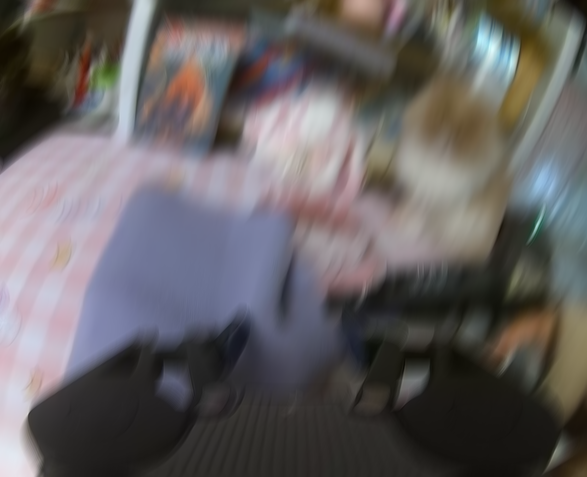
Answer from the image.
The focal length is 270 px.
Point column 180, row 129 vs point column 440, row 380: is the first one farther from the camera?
yes
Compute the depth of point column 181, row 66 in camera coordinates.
14.1 in
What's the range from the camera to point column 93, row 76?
15.0 in
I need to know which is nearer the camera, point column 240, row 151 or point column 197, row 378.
point column 197, row 378
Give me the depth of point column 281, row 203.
15.9 in
